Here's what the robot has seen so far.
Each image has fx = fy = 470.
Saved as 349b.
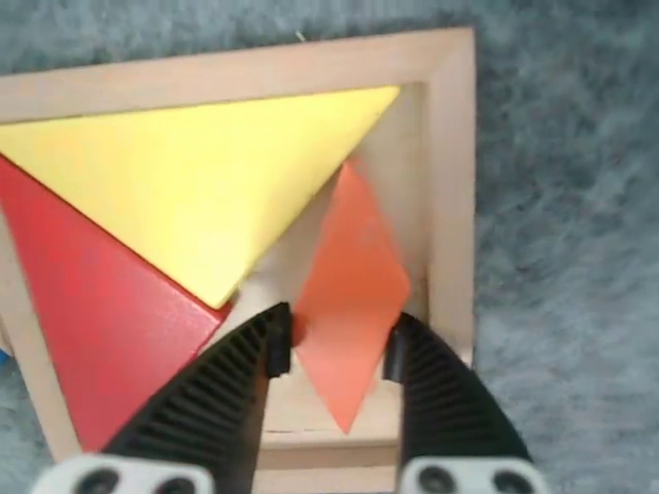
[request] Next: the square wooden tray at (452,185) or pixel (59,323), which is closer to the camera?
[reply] The square wooden tray at (452,185)
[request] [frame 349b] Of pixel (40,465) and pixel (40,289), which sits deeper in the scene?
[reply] Pixel (40,465)
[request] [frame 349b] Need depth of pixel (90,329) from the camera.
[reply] Around 14.2cm
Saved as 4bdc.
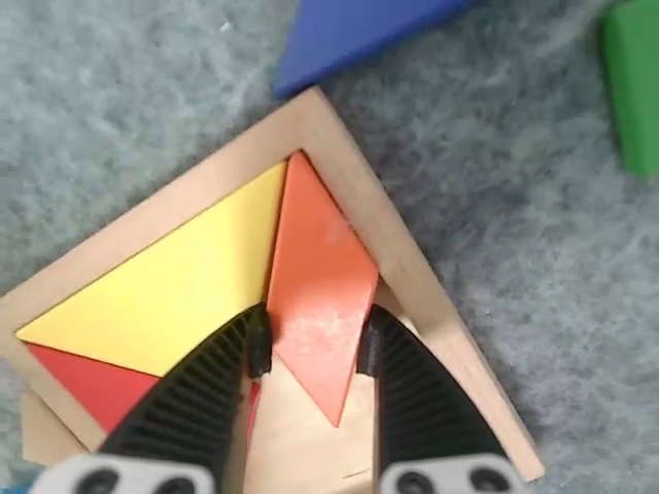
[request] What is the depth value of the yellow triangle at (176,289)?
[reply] Around 13.4cm
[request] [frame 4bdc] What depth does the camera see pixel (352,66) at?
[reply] Around 11.3cm
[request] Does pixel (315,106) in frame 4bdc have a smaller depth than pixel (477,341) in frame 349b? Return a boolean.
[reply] True
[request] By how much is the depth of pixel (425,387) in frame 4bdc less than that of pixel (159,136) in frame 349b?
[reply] 2.4cm
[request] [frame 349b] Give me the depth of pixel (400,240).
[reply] Around 12.8cm
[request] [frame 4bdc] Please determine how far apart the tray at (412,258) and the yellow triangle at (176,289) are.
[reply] Around 6.7cm
